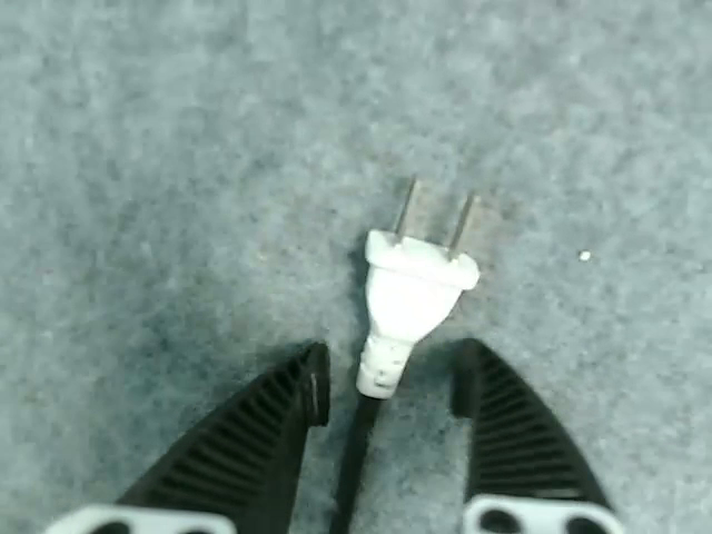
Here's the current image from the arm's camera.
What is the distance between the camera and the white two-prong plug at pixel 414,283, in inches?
4.5 in
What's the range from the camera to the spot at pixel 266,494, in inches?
3.4 in
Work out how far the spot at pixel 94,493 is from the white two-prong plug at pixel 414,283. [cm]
12.8 cm
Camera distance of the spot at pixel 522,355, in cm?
12.3 cm
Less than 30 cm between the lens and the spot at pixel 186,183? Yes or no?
yes
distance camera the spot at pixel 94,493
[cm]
16.1 cm
